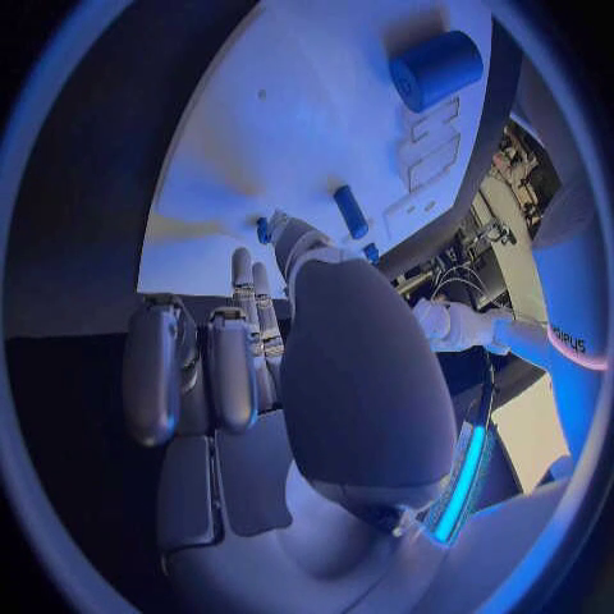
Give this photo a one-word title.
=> Reaching
depth of the point at x=436, y=182
Measure in inches.
=> 6.9 inches
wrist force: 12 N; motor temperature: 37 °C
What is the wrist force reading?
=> The wrist force reading is 12 N.
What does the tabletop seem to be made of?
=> Smooth, pale plastic or laminate
How much larger is the depth of the point at x=342, y=202 than that of the point at x=321, y=133 (inches)?
=> 1.6 inches
What's the extra depth of the peg near x=348, y=211 beyond the point at x=204, y=170 (inches)?
=> 1.9 inches
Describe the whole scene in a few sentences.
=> A robotic hand with jointed fingers reaches towards a pale tabletop lit in blue. Several blue pieces, including a large cylinder, are on or near the table. To the right are parts of a robot, a glowing cyan strip and some cluttered equipment.
